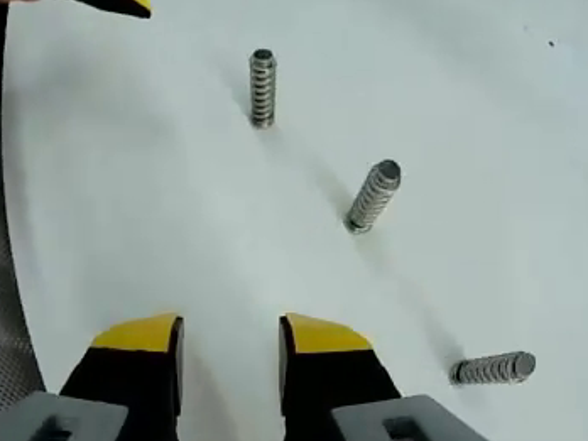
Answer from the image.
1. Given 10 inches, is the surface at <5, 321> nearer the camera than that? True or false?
true
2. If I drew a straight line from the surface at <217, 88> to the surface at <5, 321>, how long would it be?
8.8 inches
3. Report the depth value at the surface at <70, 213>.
7.6 inches
